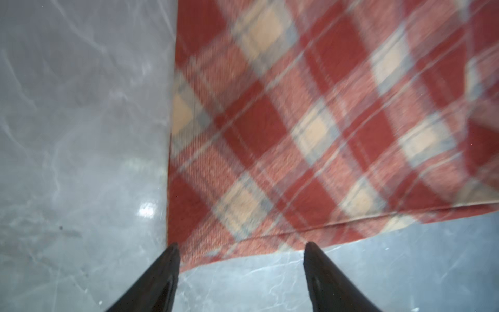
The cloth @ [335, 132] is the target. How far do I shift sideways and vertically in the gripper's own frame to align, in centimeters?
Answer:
Right 9.2 cm; up 2.8 cm
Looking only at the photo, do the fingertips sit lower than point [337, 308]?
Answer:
No
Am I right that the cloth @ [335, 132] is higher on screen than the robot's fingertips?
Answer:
Yes
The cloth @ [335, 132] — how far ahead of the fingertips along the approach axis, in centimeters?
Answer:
9.8 cm
